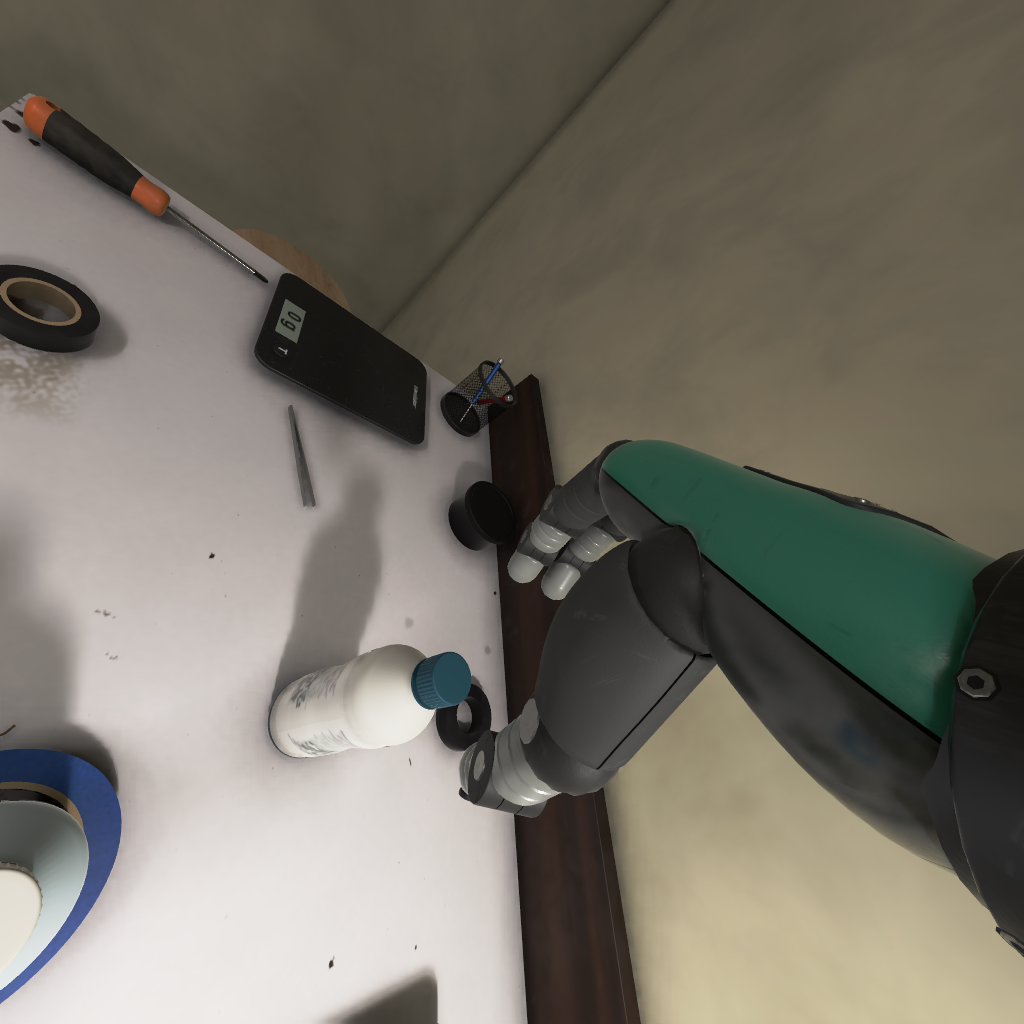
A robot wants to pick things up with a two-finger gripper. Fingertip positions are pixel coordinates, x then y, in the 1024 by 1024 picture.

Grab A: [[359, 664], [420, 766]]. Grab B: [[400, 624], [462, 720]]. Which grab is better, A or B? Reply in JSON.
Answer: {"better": "B", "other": "slips"}

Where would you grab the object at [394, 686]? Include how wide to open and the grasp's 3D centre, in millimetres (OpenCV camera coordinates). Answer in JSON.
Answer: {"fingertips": [[421, 629], [421, 751]], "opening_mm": 71, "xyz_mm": [-57, 110, 258]}

